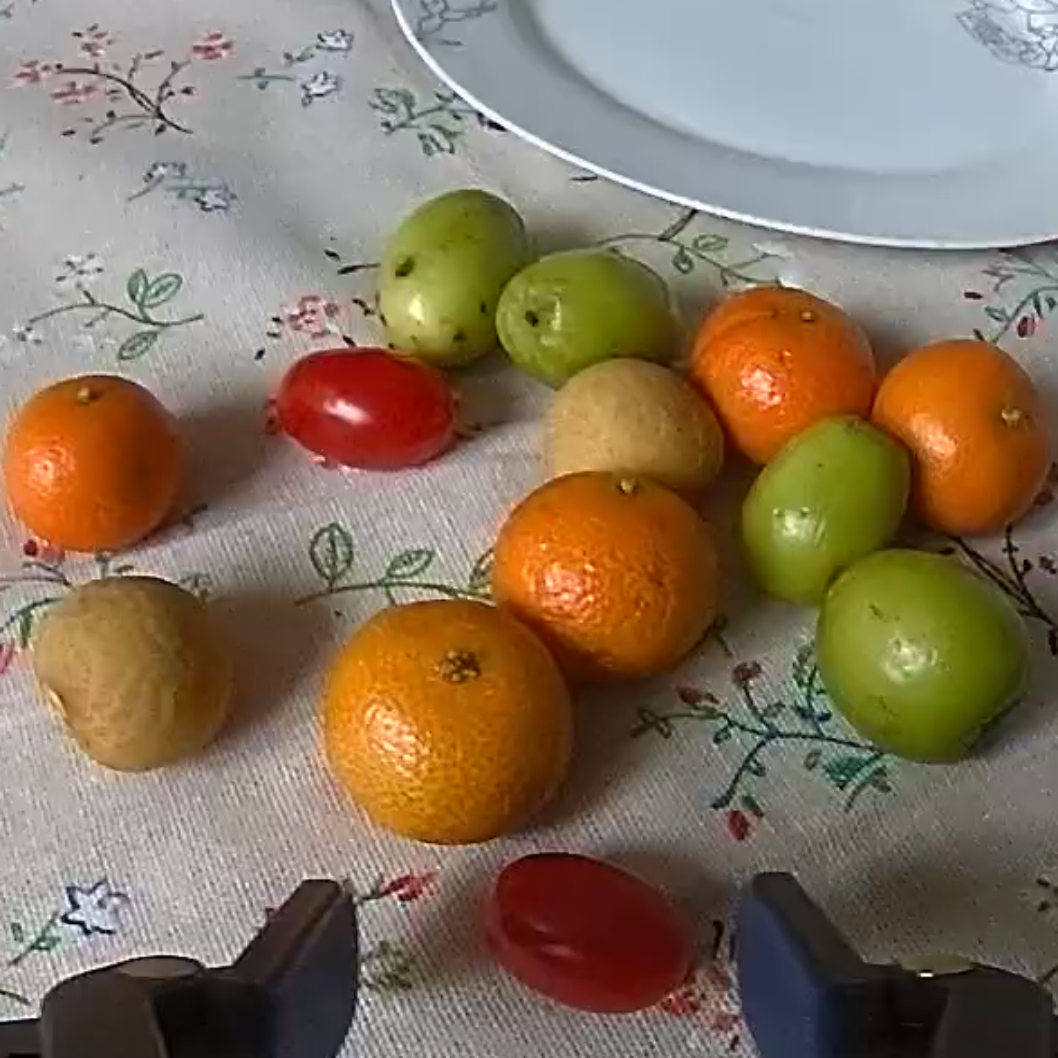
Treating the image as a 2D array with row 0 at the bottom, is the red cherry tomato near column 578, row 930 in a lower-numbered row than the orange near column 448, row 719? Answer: yes
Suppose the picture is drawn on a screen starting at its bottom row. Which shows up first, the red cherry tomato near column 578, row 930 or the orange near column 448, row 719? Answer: the red cherry tomato
